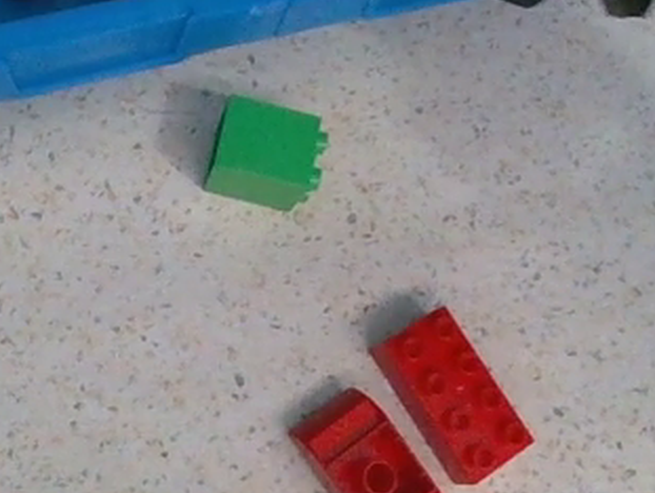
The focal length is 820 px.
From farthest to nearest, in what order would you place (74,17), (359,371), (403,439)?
1. (359,371)
2. (403,439)
3. (74,17)

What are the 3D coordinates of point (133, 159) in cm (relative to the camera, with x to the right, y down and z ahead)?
(-8.2, -3.7, 33.9)

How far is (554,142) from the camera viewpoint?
15.60 inches

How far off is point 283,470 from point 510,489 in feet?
0.31

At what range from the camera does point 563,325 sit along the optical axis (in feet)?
1.22

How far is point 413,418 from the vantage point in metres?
0.34

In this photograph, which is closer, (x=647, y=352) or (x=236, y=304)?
(x=236, y=304)

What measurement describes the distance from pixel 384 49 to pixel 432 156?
0.181 ft

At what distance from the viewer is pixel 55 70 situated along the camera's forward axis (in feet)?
0.99

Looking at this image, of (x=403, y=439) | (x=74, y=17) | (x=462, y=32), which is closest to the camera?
(x=74, y=17)

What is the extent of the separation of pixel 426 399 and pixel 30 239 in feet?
0.56

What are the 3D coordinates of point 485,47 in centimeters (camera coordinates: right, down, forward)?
(7.3, -9.4, 40.0)

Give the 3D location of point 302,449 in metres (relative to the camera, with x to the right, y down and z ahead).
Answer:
(-0.010, 0.078, 0.318)

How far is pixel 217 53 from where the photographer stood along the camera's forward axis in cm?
36.1

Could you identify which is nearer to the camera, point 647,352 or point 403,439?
point 403,439

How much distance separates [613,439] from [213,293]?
0.18m

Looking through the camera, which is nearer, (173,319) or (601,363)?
(173,319)

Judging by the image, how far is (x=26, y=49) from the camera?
0.28m

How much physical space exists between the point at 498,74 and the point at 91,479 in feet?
0.84

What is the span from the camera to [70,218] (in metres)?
0.33

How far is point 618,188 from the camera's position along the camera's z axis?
399 mm

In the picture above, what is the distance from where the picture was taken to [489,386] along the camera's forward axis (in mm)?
335

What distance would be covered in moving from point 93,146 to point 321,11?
10.9cm
